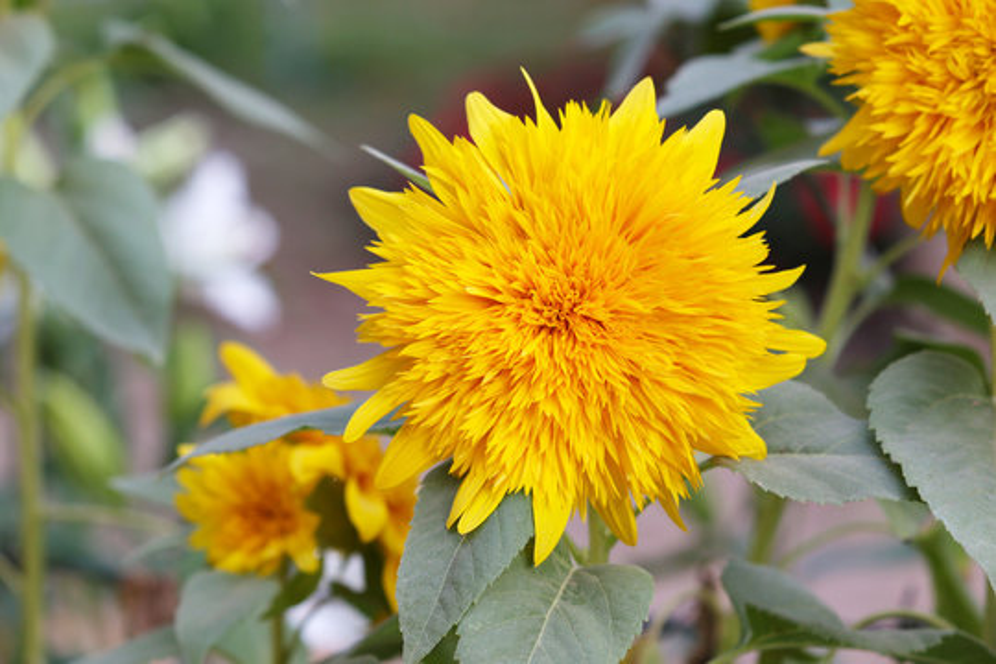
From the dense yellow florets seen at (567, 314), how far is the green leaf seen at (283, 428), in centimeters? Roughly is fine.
10 cm
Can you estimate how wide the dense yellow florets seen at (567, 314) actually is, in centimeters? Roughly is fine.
13 cm
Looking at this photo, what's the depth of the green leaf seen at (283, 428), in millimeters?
514 mm
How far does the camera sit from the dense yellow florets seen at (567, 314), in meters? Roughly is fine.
0.47 m
